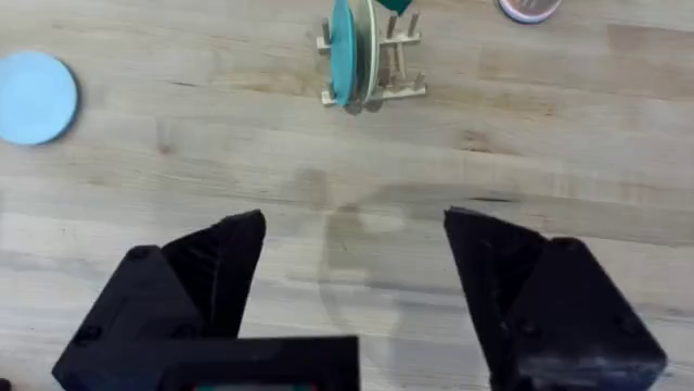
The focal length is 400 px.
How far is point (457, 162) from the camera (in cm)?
49.0
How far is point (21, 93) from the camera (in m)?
0.486
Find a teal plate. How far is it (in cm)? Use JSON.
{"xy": [343, 51], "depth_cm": 40.9}
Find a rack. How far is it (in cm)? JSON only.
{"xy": [403, 92], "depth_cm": 47.7}
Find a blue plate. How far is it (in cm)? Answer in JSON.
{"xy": [36, 98], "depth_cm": 48.6}
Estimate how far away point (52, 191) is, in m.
0.485
